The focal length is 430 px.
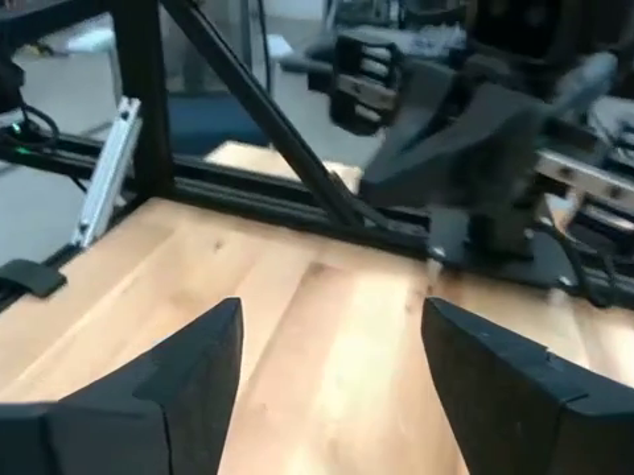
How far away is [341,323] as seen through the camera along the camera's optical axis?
34.3cm

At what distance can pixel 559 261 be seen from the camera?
397 millimetres

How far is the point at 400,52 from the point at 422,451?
0.755 ft

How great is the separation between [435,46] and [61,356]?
0.302 metres

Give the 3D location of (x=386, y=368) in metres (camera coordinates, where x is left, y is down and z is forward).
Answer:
(-0.049, 0.094, 0.310)

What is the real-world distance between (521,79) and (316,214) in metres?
0.268

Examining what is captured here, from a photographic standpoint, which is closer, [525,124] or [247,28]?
[525,124]

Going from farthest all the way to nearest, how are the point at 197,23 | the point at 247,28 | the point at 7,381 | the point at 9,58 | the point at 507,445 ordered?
the point at 247,28, the point at 9,58, the point at 197,23, the point at 7,381, the point at 507,445

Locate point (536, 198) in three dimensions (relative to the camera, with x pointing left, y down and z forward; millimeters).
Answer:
(-184, -33, 371)

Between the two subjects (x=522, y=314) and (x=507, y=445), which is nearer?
(x=507, y=445)

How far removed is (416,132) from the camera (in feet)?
0.633

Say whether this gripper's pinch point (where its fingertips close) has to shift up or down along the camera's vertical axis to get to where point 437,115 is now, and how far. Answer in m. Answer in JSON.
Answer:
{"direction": "up", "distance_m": 0.076}

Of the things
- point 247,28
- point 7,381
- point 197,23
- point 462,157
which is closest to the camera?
point 462,157

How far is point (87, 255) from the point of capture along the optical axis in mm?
379

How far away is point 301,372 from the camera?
300 millimetres

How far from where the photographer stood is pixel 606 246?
0.655 feet

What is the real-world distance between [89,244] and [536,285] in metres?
0.408

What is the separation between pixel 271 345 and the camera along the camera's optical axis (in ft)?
1.043

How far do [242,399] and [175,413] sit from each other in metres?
0.233

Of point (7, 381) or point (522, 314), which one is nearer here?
point (7, 381)

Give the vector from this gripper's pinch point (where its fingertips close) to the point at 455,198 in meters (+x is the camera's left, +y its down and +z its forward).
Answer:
(-0.058, -0.037, 0.091)

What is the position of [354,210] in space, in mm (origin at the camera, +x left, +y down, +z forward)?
(-36, -27, 430)

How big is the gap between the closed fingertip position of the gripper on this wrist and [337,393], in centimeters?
19.8

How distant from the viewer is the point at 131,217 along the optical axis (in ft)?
1.438

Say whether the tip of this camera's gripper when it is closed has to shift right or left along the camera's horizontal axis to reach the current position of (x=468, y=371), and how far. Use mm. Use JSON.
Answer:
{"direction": "right", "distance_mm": 25}

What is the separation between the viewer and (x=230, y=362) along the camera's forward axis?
0.088 metres

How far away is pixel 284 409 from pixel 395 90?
8.06 inches
